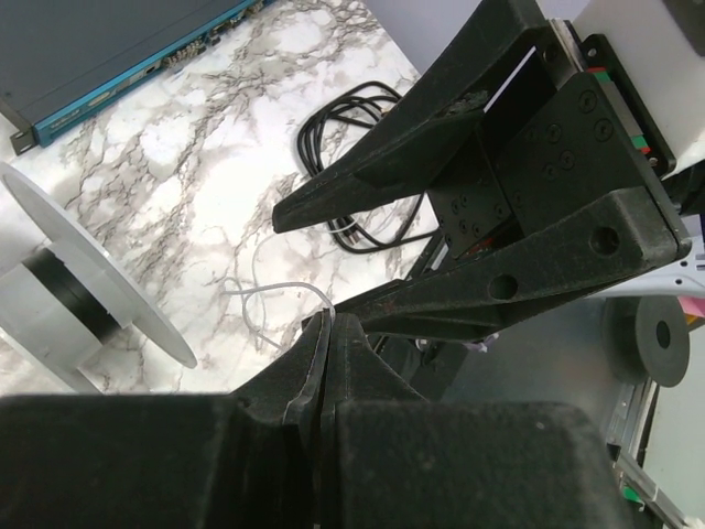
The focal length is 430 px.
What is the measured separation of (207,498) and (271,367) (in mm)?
66

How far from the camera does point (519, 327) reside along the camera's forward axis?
717mm

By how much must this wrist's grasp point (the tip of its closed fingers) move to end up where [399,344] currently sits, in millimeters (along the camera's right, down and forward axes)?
(66, 83, 439)

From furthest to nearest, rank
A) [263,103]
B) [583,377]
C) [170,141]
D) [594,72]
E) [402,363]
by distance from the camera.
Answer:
[583,377] → [402,363] → [263,103] → [170,141] → [594,72]

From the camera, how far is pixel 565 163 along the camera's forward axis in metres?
0.14

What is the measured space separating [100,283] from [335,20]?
51.2 cm

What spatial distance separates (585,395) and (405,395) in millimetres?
839

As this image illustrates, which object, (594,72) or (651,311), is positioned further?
(651,311)

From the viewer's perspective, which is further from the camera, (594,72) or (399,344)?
(399,344)

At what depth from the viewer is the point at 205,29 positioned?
0.47 m

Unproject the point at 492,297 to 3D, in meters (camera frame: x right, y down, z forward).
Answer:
(0.044, 0.009, 0.139)

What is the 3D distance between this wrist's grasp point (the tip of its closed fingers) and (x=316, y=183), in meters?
0.06

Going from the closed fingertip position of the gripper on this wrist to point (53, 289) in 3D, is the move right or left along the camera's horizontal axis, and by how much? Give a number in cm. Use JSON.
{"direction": "left", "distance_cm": 19.3}

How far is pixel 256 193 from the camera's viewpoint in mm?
516

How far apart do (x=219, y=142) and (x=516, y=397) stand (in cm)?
57.5

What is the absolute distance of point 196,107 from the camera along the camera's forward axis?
493mm

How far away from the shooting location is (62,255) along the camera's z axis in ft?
0.96

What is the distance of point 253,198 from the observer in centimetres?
51.3

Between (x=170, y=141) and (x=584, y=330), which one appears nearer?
(x=170, y=141)

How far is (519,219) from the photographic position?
0.16 m

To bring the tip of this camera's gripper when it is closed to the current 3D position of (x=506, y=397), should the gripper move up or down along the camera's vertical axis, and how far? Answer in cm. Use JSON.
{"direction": "down", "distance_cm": 18.2}

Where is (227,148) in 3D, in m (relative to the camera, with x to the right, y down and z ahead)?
(-0.150, -0.143, 0.505)

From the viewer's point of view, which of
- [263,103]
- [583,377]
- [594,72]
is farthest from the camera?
[583,377]

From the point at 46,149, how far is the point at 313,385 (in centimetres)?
45.7

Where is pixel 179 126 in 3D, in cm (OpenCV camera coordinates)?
(-19.7, -16.0, 47.9)

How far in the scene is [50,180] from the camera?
1.339 feet
